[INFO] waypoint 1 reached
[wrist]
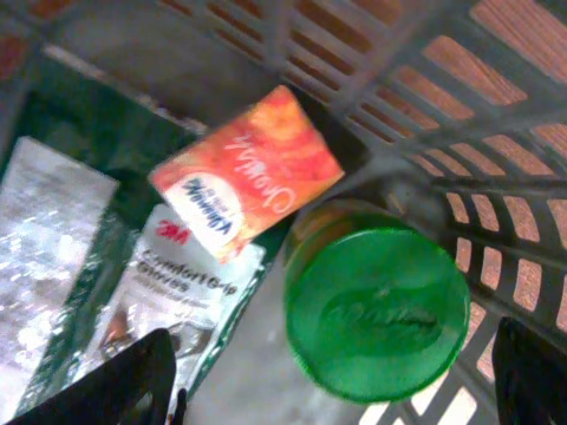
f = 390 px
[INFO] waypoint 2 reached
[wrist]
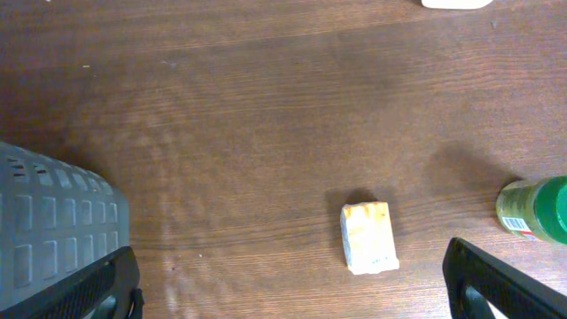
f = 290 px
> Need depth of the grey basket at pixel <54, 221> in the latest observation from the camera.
~8.9 inches
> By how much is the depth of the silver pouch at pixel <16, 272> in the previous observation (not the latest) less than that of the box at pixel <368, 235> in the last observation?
6.1 inches
